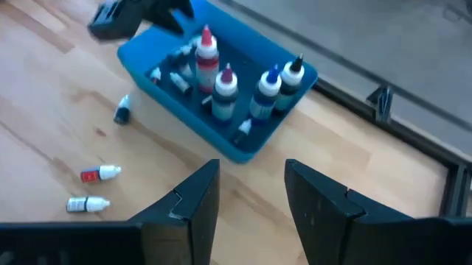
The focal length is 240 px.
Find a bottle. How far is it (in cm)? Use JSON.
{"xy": [207, 55], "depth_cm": 32.8}
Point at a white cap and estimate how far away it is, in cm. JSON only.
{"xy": [108, 170], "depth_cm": 31.8}
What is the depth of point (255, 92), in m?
0.334
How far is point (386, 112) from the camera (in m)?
0.393
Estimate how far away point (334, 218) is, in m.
0.065
